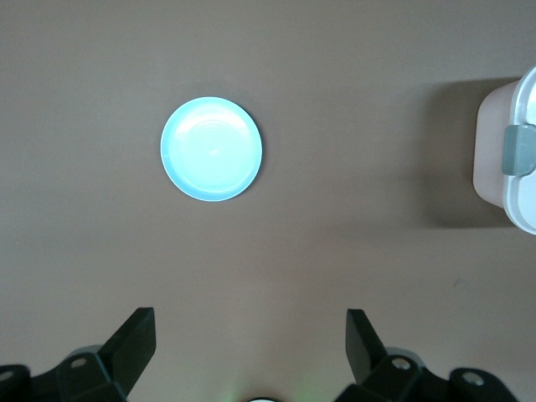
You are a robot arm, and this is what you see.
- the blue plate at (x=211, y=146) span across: 7.2 inches
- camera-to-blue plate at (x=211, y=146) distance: 23.4 inches
